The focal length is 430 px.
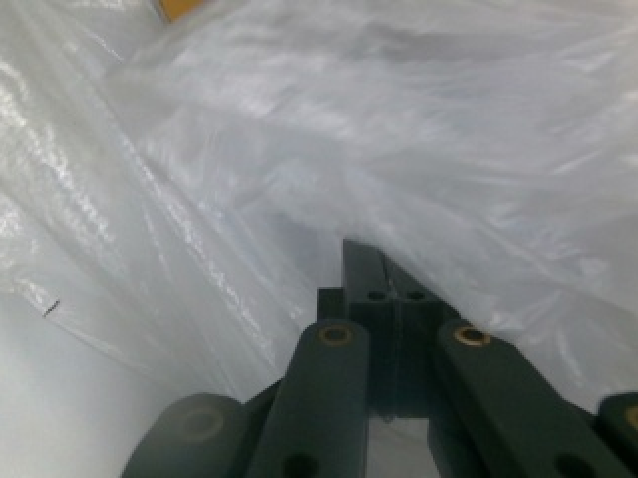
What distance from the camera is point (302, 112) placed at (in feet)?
0.502

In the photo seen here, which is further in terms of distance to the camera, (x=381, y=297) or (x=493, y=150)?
(x=493, y=150)

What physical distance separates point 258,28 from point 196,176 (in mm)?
59

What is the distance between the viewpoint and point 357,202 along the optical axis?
146 millimetres

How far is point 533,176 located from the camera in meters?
0.141

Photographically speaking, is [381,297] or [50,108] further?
[50,108]

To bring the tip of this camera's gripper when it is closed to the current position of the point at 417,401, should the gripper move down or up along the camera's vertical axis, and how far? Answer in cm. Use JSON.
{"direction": "down", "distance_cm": 2.3}

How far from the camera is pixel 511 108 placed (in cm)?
14.9

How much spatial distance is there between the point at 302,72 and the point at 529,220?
9.5 centimetres

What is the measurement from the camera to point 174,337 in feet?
0.531

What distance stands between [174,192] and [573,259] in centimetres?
14.0

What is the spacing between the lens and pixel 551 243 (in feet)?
0.451

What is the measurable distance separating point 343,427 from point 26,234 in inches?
6.31

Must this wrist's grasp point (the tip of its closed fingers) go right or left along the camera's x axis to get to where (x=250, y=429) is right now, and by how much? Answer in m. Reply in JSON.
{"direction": "left", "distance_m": 0.023}

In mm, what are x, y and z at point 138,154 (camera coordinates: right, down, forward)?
(-68, -32, 166)

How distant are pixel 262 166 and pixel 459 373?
0.114 m

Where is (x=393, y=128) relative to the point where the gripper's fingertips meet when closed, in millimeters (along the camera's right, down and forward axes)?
(12, -44, 35)

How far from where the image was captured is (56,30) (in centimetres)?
17.2

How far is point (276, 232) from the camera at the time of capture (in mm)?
157

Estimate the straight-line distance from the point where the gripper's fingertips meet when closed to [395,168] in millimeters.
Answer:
46

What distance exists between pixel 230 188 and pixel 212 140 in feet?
0.064

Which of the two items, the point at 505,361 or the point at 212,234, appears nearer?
the point at 505,361

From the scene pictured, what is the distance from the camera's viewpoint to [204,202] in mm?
161

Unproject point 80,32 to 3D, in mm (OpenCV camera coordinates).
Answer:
(-93, -81, 173)

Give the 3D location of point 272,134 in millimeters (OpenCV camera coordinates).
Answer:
(-17, -37, 156)
